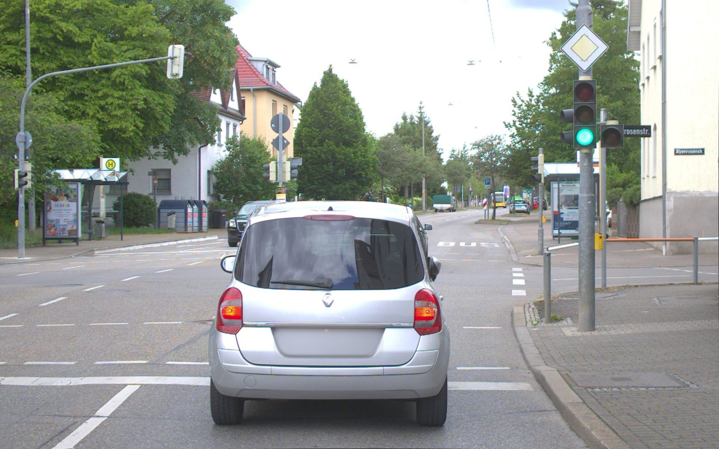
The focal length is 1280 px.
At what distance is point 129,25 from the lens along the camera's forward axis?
57.9 m

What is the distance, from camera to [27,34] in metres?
55.7

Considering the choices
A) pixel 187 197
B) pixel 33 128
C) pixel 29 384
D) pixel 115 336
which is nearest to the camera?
pixel 29 384

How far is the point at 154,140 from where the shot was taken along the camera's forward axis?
6012cm

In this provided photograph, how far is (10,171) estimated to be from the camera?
42235 millimetres

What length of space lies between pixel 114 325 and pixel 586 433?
918cm

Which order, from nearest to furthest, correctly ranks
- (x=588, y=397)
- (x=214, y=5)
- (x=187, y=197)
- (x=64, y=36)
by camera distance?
1. (x=588, y=397)
2. (x=64, y=36)
3. (x=214, y=5)
4. (x=187, y=197)

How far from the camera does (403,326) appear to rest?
8.26 metres

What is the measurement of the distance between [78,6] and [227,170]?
69.8 ft

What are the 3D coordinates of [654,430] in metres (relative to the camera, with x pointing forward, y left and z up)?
(8.45, -1.96, -1.38)

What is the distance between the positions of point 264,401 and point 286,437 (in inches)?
21.3

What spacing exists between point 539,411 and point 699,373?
2.23 m

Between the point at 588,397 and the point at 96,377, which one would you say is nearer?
the point at 588,397

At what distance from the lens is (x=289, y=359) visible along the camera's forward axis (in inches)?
319

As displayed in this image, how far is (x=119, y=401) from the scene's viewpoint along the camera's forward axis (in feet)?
32.9

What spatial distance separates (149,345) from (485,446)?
6.54m

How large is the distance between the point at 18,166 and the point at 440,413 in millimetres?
36381

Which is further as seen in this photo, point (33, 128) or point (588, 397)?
point (33, 128)

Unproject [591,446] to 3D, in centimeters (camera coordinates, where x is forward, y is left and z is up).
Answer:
(826, -150, -145)

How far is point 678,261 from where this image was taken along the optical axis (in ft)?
106

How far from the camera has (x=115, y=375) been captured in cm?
1171

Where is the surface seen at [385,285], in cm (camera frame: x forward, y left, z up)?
(831, -18, -42)

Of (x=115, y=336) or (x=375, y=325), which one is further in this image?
(x=115, y=336)
